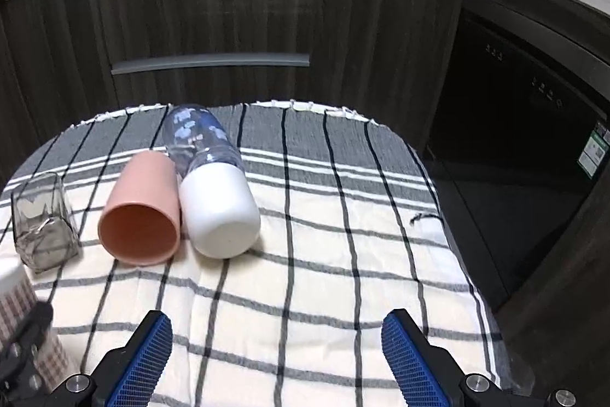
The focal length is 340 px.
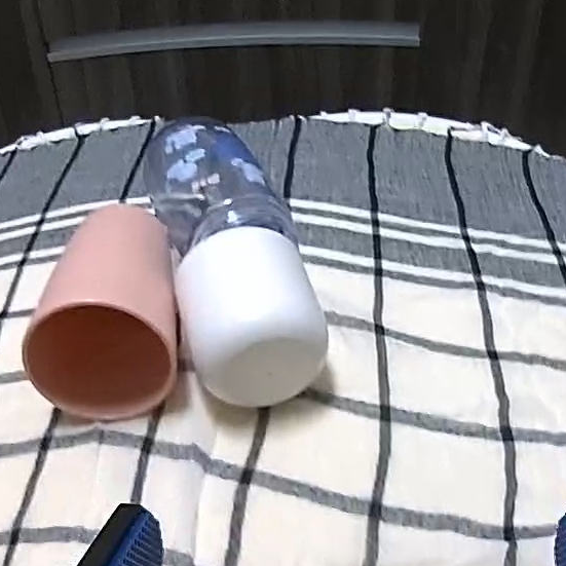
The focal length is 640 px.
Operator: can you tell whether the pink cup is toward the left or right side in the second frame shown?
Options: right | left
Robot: left
